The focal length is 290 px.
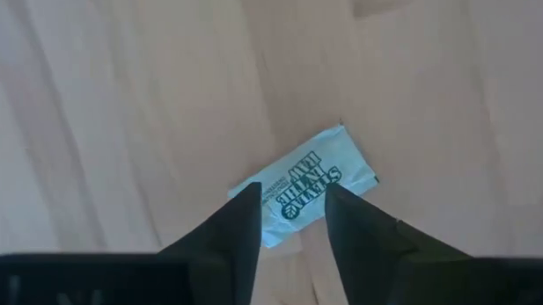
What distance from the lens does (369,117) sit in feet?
0.411

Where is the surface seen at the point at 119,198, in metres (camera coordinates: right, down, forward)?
(-0.069, 0.021, 0.128)

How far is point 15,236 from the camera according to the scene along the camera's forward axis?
5.18 inches

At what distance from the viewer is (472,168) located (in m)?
0.127

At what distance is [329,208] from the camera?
0.107 metres

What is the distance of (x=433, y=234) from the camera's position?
131 millimetres

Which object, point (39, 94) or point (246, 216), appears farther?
point (39, 94)

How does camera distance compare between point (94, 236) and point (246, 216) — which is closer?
point (246, 216)

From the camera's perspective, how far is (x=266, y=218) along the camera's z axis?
0.121m

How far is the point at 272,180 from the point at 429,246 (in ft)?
0.227

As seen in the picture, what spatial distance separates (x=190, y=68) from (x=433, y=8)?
0.348ft

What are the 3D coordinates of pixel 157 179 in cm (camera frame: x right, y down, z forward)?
(-5.1, 1.2, 12.7)

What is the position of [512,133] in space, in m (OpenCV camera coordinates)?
(0.105, -0.008, 0.124)

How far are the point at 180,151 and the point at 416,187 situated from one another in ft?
0.349

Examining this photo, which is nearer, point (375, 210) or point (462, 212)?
point (375, 210)

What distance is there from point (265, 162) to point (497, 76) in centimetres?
10.7

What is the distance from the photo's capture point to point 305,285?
134mm

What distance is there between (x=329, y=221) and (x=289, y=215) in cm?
2.1

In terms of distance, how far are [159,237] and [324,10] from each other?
0.125 m

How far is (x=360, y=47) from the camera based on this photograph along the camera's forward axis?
0.123 metres

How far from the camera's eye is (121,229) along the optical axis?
5.13 inches
